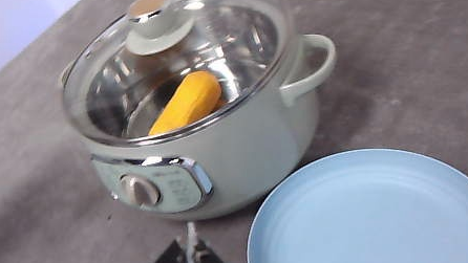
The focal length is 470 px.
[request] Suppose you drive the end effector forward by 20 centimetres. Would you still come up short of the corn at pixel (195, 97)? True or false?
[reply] true
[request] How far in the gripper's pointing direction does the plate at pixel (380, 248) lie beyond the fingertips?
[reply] Approximately 22.9 centimetres.
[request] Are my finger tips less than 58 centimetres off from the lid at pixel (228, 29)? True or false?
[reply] true
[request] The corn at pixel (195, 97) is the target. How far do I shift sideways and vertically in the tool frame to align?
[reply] Move the gripper 0.8 centimetres to the right and 4.7 centimetres down.
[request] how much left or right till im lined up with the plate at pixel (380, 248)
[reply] It's 16.1 centimetres to the right.
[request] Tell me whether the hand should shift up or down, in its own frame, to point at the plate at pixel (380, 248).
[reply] Move down.
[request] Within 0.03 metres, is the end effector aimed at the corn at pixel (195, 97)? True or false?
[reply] false
